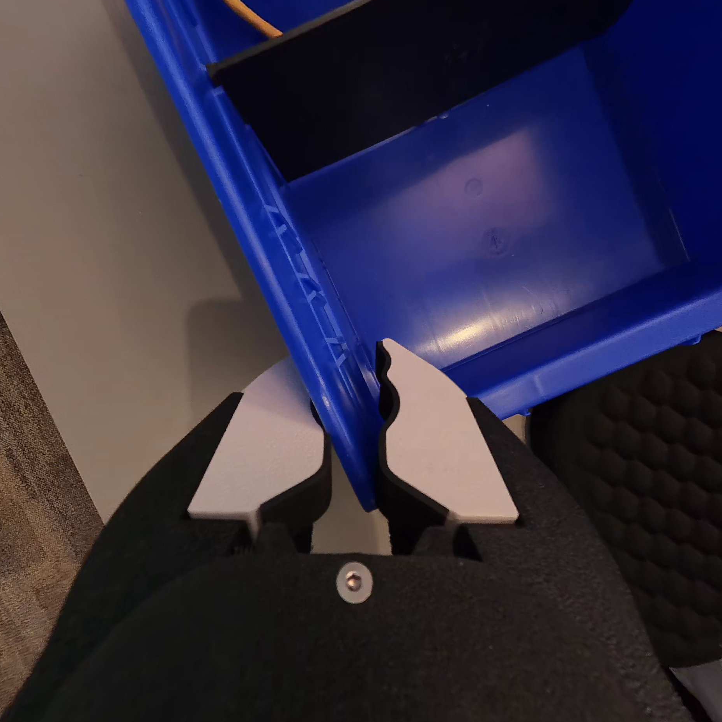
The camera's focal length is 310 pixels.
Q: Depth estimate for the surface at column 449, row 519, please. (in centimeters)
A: 6.3cm
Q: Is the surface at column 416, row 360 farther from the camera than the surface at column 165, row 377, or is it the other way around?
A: the surface at column 165, row 377
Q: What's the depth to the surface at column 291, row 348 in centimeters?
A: 8.2cm
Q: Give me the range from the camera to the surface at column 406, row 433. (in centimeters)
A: 8.2cm
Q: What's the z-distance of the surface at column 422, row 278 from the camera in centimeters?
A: 17.5cm
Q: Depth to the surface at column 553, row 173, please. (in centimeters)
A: 17.1cm
